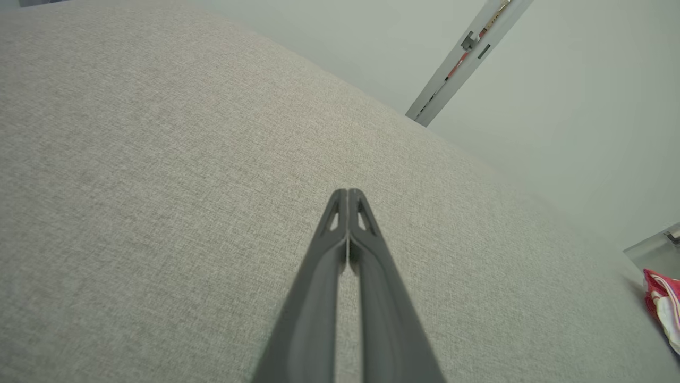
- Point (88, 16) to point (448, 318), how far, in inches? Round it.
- about 17 in
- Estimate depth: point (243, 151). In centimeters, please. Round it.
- about 20 cm
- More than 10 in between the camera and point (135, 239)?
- nope
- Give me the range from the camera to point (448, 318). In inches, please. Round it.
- about 8 in
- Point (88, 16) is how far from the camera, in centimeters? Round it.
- about 24 cm
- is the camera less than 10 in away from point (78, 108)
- yep
